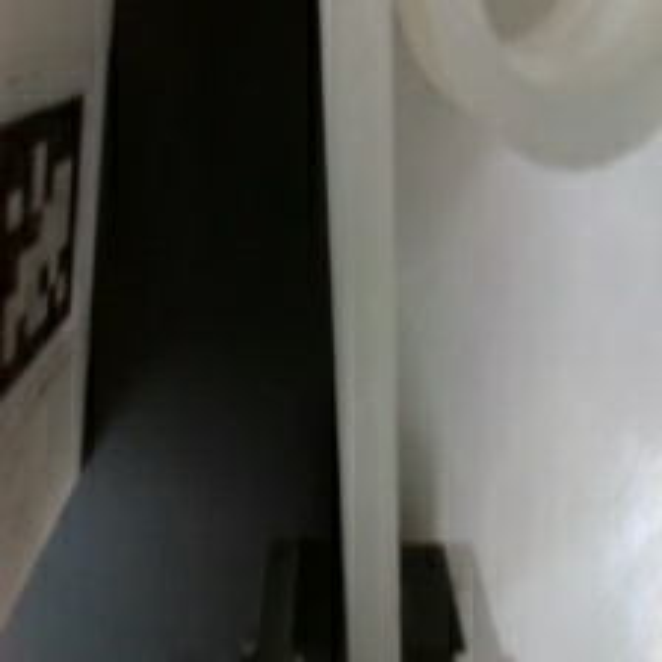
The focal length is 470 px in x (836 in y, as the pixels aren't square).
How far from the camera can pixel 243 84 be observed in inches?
2.92

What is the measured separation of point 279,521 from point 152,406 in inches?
1.04

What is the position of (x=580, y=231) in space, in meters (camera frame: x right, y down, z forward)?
(0.042, -0.009, 0.080)

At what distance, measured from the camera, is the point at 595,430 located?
0.285ft

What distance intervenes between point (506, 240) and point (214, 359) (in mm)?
52

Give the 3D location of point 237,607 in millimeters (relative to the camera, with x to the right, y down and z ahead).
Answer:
(-20, 32, 94)

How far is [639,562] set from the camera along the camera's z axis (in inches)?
3.65

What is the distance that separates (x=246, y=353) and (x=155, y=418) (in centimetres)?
1.8

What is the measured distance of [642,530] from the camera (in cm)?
9.1

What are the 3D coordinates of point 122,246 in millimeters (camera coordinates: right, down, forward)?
(-36, -7, 79)

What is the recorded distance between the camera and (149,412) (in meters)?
0.085

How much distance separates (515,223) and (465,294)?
0.50 inches

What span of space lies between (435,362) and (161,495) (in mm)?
53

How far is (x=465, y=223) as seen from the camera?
0.251 feet

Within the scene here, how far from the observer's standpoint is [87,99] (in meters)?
0.069

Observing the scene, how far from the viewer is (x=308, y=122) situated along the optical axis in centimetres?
7.6

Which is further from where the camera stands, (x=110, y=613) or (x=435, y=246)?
(x=110, y=613)

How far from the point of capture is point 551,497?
0.088 meters

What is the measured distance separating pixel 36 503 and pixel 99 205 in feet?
0.091
